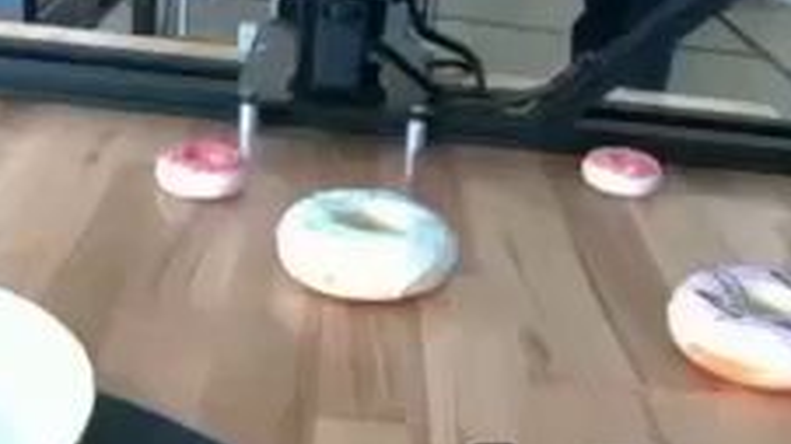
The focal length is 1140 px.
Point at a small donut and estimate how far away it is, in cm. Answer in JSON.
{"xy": [201, 166], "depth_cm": 61.7}
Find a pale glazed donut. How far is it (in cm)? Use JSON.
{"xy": [761, 330], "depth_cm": 49.4}
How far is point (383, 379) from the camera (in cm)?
46.7
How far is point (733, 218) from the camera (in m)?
0.69
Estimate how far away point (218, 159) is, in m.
0.62
